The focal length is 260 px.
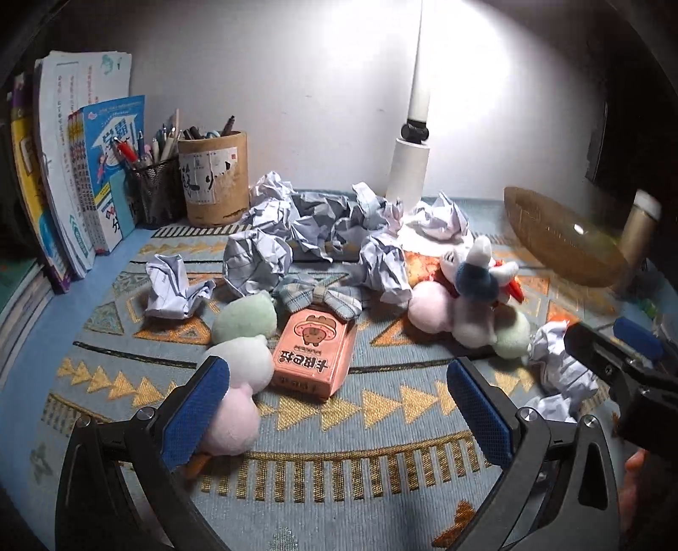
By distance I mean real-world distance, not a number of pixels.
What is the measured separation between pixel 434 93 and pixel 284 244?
33.0cm

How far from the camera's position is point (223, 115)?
0.303 m

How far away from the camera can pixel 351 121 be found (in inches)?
12.95

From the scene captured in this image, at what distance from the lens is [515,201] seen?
1.294ft

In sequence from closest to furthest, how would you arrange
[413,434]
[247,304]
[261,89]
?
1. [413,434]
2. [247,304]
3. [261,89]

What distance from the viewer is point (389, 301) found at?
0.675 feet

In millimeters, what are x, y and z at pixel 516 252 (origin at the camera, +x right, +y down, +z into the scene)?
(280, -47, 332)

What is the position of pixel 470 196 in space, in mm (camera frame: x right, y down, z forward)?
(243, -157, 411)

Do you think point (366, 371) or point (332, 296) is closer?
point (366, 371)

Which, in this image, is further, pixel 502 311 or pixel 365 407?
pixel 502 311

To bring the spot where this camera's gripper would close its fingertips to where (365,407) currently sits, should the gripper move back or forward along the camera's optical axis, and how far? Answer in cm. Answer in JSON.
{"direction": "forward", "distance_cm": 2.1}

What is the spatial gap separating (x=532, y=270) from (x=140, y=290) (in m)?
0.494

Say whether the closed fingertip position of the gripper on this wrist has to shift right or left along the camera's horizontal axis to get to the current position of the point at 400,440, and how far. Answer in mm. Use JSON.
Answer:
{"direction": "right", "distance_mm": 39}

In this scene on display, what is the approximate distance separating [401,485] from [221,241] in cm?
30.3

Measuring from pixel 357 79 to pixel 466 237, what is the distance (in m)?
0.272

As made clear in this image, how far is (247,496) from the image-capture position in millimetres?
100

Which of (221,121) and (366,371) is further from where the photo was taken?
(221,121)

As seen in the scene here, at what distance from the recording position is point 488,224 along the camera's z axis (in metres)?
0.398

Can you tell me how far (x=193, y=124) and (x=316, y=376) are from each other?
396 millimetres

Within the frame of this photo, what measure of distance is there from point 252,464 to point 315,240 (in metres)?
0.205

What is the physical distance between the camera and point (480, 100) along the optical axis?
299 mm

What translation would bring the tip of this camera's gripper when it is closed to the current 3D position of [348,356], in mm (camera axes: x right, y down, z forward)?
(8, 12, 31)

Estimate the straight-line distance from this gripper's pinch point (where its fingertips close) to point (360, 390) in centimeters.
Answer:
5.1

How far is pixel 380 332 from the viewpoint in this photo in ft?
0.662

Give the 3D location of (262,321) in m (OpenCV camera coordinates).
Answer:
(-0.047, 0.024, 0.160)

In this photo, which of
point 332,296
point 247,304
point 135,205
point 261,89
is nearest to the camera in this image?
point 247,304

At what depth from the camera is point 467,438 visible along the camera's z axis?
0.433 ft
